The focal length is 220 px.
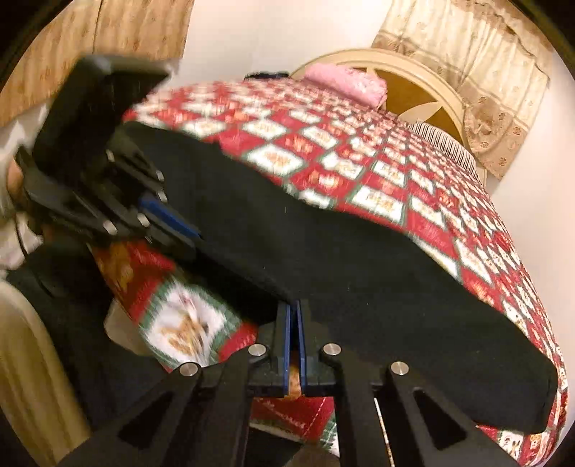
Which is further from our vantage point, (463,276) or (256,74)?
(256,74)

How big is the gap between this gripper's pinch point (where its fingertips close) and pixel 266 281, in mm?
23

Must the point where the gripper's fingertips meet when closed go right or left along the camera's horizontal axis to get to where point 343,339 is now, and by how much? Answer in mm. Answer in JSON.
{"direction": "right", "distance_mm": 37}

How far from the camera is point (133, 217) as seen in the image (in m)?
0.123

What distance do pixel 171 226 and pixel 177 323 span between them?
0.088 meters

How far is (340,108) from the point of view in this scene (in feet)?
2.803

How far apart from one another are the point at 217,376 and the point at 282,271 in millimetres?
117

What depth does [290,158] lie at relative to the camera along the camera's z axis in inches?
14.33

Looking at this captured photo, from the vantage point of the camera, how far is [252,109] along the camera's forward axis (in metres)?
0.510

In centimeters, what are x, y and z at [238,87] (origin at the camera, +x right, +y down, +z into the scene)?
(-21.0, -64.7, 70.7)

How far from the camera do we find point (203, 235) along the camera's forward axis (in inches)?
7.42

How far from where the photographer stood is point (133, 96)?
0.096m

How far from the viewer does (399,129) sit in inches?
38.50

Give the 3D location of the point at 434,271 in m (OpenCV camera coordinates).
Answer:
(0.151, 0.026, 0.194)

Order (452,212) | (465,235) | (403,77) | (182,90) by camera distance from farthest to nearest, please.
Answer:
(403,77) → (182,90) → (452,212) → (465,235)

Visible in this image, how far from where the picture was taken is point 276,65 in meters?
1.599

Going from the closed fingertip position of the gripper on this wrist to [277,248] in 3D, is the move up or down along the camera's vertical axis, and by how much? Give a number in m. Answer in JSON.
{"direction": "up", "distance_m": 0.036}

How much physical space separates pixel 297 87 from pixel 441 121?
1177 millimetres

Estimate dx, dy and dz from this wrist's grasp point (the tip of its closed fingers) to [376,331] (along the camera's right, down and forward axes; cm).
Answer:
(6.5, 2.8, 2.2)

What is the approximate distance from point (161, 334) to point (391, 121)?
1.465 metres

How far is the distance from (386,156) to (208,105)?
509mm

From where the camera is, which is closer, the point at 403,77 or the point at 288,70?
the point at 403,77

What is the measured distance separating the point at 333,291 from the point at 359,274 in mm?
30

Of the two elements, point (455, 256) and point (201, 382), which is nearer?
point (201, 382)

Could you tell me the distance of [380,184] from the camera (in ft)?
1.252

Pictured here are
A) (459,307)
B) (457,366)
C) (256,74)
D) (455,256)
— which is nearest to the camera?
(457,366)

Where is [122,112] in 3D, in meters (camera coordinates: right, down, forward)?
(-0.122, -0.098, 0.102)
